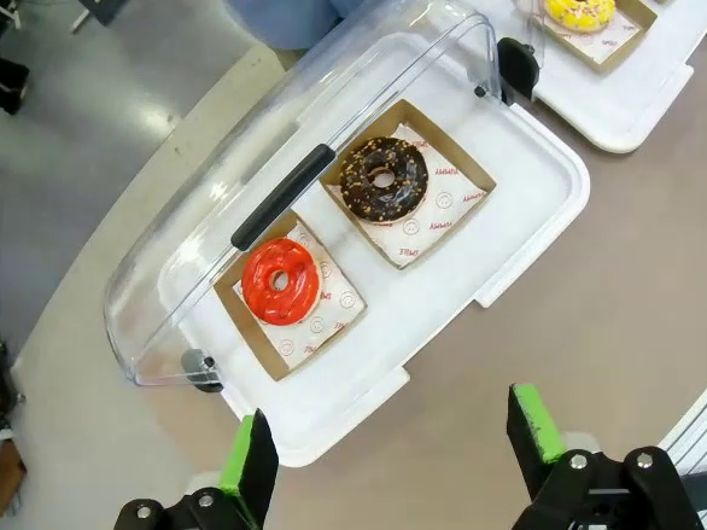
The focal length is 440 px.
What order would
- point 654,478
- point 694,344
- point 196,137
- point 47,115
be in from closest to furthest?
point 654,478
point 694,344
point 196,137
point 47,115

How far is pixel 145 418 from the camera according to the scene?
1.495 metres

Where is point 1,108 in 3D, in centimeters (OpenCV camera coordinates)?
(-258.4, -118.2, 231.8)

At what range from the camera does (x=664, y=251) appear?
0.380m

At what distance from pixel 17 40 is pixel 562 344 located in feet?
13.003

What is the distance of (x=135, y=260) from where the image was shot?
0.376m

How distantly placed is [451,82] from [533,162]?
0.423 feet

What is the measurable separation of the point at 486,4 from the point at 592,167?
246mm

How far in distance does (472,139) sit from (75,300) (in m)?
1.905

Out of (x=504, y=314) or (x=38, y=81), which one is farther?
(x=38, y=81)

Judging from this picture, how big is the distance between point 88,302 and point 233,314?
1.599 meters

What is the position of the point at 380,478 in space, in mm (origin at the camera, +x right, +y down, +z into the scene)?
(30, 229, 431)

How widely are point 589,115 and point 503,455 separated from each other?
0.370 m

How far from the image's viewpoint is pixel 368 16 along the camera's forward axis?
0.328 m

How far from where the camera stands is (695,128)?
14.95 inches

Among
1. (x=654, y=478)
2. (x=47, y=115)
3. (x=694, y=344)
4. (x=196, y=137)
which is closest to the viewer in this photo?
(x=654, y=478)

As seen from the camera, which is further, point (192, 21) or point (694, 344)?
point (192, 21)

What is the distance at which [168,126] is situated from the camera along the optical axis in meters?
1.716

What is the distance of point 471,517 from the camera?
15.68 inches

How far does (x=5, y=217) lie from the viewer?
81.57 inches

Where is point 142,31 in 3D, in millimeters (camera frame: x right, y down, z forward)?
(-1097, -1231, 1883)

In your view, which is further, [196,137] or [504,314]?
[196,137]

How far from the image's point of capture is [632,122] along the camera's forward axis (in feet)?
1.298
